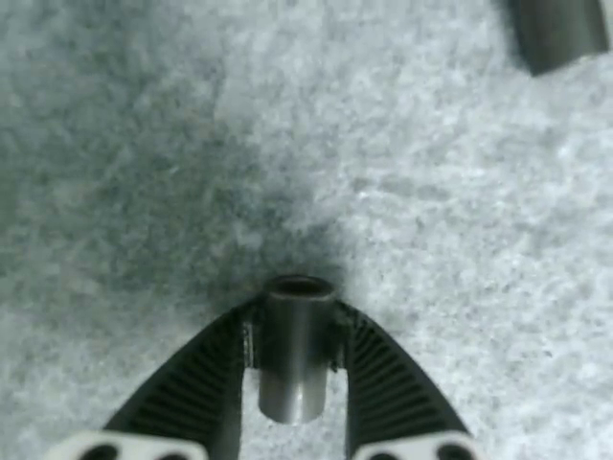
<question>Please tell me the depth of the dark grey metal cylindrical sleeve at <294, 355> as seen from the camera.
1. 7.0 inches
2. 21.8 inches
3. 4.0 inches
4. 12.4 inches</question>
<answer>3</answer>
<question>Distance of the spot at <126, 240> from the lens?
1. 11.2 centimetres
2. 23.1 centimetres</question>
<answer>1</answer>
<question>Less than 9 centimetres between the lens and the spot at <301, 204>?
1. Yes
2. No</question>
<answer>2</answer>
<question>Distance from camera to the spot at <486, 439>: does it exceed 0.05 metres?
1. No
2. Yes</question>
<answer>2</answer>
